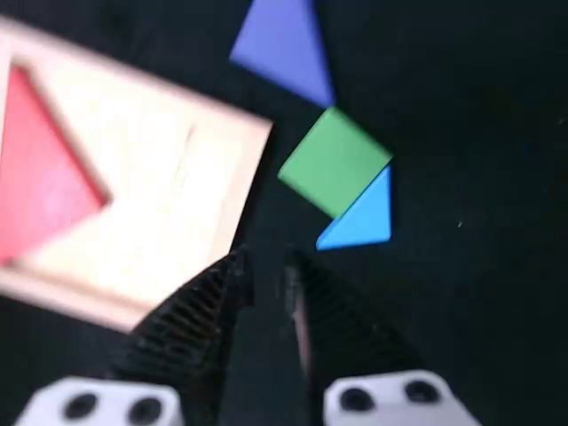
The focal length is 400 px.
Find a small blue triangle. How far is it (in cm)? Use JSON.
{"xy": [362, 218], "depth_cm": 19.3}
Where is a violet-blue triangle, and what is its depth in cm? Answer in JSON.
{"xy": [282, 44], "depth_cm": 17.2}
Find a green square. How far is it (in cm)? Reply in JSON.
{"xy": [334, 161], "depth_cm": 18.4}
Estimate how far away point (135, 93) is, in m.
0.18
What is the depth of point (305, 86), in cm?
17.8
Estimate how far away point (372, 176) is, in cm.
18.5
